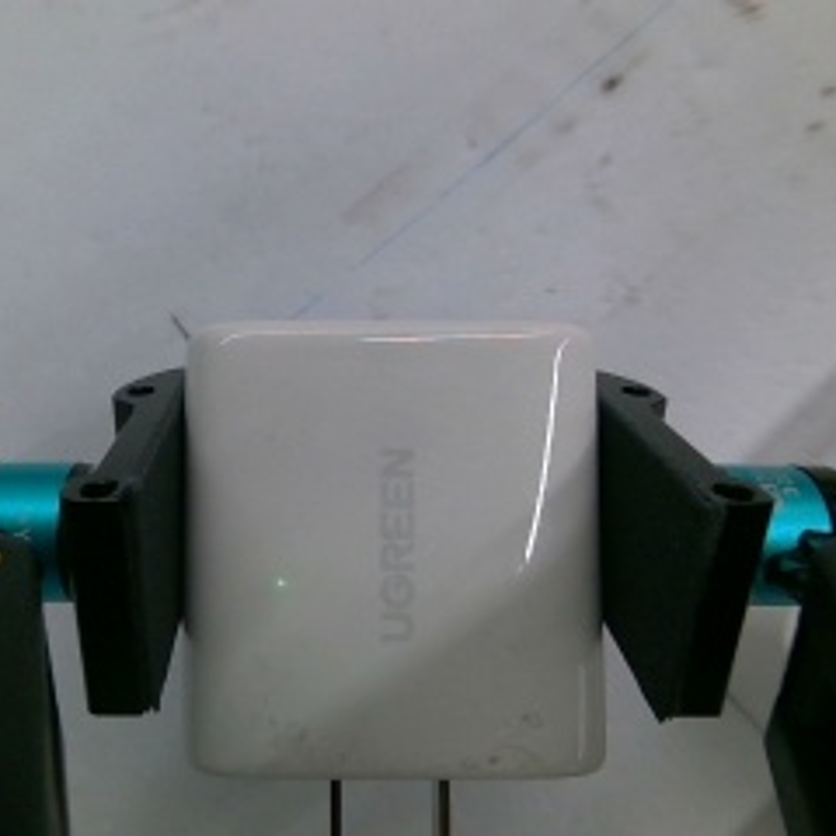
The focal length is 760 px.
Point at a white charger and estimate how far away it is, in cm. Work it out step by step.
Position in the image: (391, 604)
Edges: (397, 325), (397, 775)
Size in pixels = 775 − 325 = 450 px
Physical size ≈ 5.1 cm
Distance from the camera = focal length × physical size ÷ size in pixels = 760 × 5.1 ÷ 450 = 8.6 cm
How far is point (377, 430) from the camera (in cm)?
8.7
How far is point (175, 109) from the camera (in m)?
0.138
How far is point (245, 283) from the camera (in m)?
0.134
